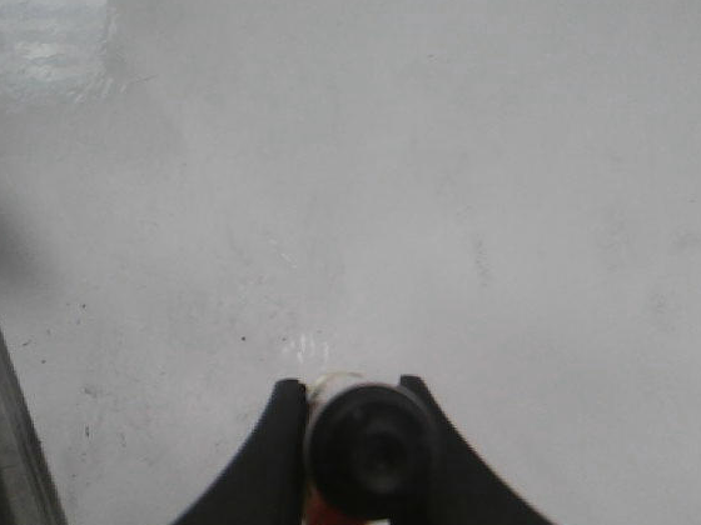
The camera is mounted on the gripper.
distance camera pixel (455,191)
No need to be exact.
242 millimetres or so.
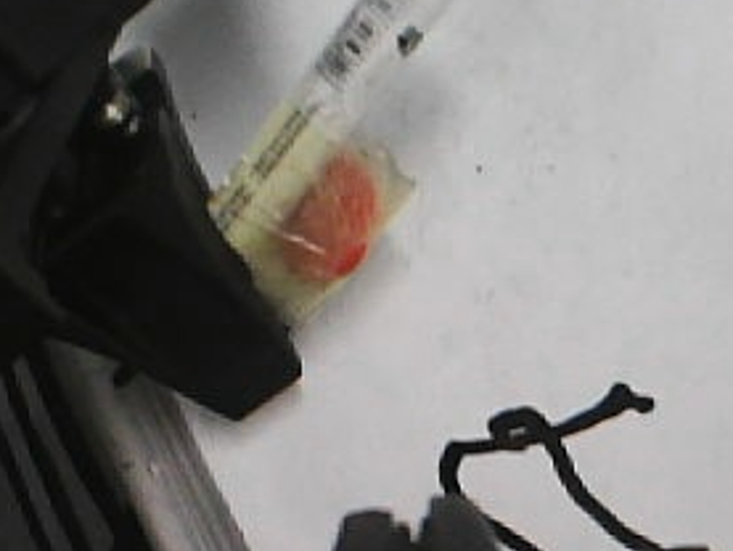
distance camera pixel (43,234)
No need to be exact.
243 millimetres or so.
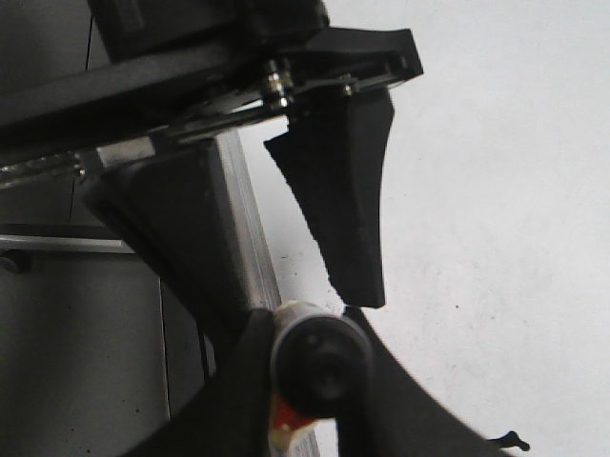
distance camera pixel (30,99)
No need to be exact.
98 millimetres or so.
